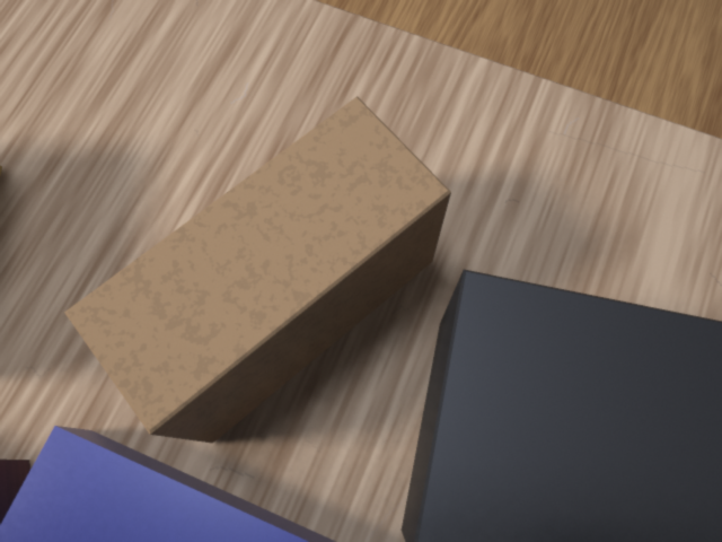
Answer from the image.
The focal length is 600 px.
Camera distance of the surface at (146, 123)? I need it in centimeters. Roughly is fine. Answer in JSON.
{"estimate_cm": 26}
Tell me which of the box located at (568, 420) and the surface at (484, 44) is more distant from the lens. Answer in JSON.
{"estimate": "surface at (484, 44)"}
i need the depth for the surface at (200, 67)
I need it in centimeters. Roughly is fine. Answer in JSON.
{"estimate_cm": 27}
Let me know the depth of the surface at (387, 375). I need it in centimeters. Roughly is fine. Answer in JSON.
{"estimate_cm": 22}
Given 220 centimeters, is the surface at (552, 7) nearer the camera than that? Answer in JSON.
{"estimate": true}
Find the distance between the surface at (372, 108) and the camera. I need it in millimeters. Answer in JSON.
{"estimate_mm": 257}
